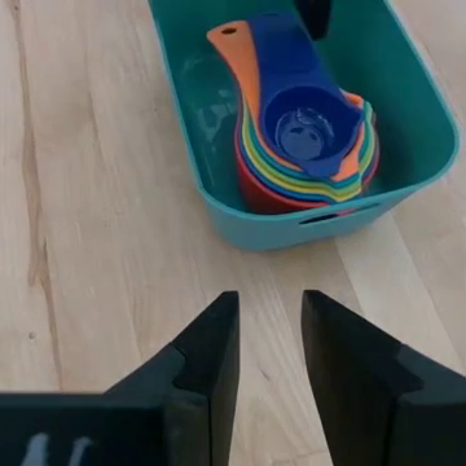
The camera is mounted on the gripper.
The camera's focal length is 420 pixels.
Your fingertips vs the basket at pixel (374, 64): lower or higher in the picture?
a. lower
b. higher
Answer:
a.
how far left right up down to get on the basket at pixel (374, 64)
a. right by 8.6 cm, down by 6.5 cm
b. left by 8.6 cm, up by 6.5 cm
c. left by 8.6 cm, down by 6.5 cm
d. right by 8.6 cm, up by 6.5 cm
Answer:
d.
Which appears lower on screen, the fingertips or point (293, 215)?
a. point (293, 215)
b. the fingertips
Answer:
b.
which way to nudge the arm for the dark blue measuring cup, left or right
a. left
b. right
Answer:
b.
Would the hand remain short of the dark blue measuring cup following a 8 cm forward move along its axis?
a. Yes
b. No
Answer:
a.
